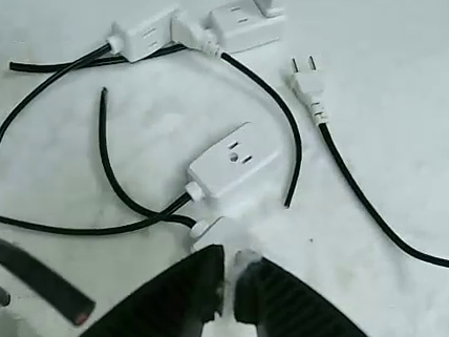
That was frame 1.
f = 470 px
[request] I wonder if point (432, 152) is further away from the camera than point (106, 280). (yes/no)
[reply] Yes
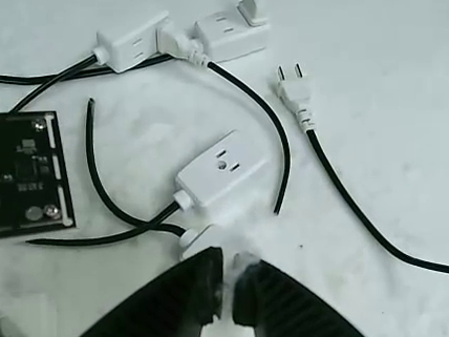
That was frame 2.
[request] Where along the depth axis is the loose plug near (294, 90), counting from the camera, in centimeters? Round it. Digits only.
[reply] 31
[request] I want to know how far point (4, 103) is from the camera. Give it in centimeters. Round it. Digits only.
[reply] 31
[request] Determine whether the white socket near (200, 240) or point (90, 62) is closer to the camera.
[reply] white socket near (200, 240)
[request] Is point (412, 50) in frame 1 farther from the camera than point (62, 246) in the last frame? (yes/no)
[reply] Yes
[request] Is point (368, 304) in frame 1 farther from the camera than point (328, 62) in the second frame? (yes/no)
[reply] No
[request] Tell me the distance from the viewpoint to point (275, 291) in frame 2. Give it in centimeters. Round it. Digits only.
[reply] 12
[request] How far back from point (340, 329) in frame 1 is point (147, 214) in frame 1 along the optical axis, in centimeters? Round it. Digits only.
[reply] 17
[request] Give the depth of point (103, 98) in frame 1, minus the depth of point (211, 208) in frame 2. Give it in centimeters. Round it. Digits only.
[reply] 4
